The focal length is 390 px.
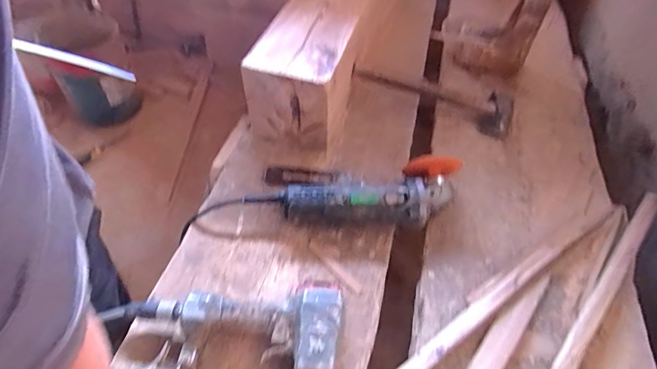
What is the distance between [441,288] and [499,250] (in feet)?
0.392

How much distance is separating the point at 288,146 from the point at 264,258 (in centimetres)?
22.9

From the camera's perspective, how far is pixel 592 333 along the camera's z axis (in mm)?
497

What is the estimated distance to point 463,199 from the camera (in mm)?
682

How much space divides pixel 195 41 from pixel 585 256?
7.075ft

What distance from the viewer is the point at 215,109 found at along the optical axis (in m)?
2.050

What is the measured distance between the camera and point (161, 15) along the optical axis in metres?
2.244

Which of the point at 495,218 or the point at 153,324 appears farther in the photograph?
the point at 495,218

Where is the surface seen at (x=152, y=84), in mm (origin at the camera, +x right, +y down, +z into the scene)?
(-935, -528, 2055)

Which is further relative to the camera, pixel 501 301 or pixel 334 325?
pixel 501 301

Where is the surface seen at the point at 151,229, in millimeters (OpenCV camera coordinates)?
(-658, 167, 1442)

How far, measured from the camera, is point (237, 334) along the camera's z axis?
1.591ft

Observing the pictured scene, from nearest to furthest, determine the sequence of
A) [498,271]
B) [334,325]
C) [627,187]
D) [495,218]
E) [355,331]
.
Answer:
[334,325] → [355,331] → [498,271] → [495,218] → [627,187]

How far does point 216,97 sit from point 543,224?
1793 millimetres

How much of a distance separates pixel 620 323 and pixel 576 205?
0.201 metres

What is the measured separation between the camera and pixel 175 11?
7.099ft

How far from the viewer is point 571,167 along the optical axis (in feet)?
2.362

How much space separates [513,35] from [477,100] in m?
0.189

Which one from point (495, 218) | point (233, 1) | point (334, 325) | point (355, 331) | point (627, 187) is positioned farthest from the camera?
point (233, 1)

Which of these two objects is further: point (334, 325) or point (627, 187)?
point (627, 187)

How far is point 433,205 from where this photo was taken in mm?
609

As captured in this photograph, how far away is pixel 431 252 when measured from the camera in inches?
23.32

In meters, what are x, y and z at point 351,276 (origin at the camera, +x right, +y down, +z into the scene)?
(0.033, 0.132, 0.558)
